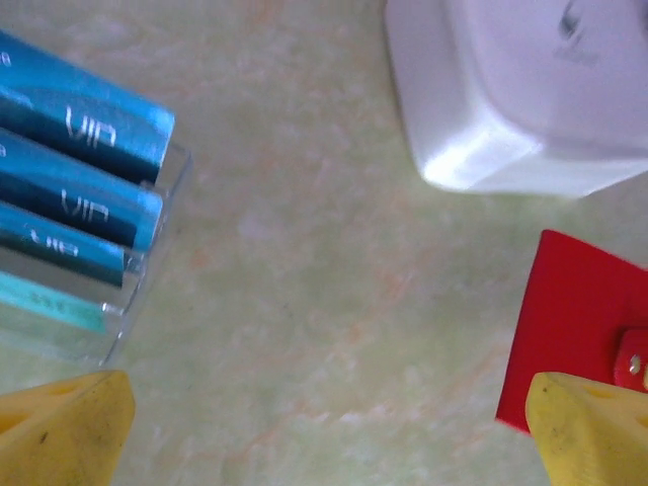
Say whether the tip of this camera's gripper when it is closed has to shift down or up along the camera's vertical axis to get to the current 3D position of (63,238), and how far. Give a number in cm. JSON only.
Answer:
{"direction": "up", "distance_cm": 3.2}

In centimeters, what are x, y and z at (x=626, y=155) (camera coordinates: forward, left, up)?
(33.6, -25.8, 7.4)

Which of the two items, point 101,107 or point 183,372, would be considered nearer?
point 101,107

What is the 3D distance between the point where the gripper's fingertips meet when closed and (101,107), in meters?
0.14

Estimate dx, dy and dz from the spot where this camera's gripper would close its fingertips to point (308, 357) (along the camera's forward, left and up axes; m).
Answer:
(0.179, 0.012, -0.050)

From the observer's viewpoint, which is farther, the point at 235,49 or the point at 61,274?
the point at 235,49

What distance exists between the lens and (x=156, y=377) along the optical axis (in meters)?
0.24

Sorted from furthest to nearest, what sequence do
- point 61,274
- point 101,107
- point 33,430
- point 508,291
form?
1. point 508,291
2. point 61,274
3. point 101,107
4. point 33,430

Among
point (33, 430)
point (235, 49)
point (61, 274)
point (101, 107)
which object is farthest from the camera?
point (235, 49)

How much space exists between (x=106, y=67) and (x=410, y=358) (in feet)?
1.00

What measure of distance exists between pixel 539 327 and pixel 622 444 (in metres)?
0.15

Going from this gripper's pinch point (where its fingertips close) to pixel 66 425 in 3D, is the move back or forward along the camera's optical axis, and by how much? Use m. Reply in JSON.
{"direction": "back", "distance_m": 0.023}

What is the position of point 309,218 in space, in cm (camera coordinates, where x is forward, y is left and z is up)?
(30.4, 1.1, 1.9)

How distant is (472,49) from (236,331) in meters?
0.26

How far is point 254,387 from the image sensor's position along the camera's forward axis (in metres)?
0.26

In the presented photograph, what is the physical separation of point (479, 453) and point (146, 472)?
0.24 metres

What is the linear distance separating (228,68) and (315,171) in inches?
4.21

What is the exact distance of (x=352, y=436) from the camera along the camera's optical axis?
0.27 metres

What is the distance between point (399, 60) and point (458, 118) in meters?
0.11

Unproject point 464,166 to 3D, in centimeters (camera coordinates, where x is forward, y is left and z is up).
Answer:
(32.9, -11.6, 6.3)

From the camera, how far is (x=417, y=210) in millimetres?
346

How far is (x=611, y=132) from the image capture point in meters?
0.33

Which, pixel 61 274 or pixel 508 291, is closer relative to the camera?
pixel 61 274

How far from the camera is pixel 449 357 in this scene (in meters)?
0.32

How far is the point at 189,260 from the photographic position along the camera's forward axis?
0.860 feet

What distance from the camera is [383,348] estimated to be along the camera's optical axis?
0.30 meters

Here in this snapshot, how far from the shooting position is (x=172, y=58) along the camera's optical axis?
0.30 meters
